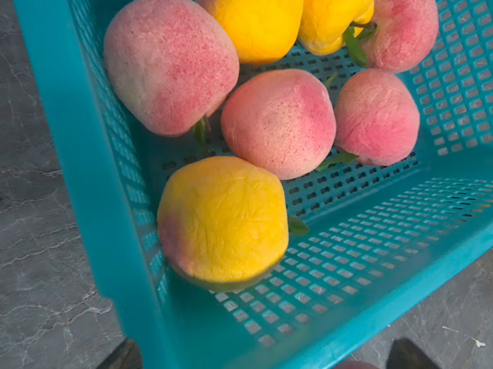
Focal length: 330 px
<question>gripper needs to avoid the pink peach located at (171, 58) — move left or right?</question>
<answer>Right.</answer>
<question>Suppose the gripper extends 0.16 meters forward. Do the fingertips end up beyond the point level with the pink peach?</question>
<answer>Yes.</answer>
<question>Avoiding the pink peach: gripper up or down in frame?</question>
<answer>Down.</answer>
